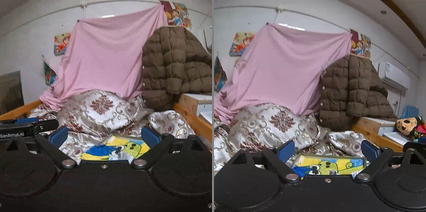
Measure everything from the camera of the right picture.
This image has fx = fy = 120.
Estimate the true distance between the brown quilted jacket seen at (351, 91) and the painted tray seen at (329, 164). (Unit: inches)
My estimate is 22 in.
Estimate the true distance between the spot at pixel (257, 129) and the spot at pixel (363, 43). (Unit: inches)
My estimate is 64 in.
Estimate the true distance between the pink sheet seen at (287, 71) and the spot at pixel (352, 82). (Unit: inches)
My estimate is 25 in.
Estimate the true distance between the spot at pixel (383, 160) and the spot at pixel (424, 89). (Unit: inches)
My estimate is 127 in.
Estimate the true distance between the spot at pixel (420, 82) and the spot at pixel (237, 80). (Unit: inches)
My estimate is 137 in.
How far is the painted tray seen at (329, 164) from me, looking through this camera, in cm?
That's 59 cm.
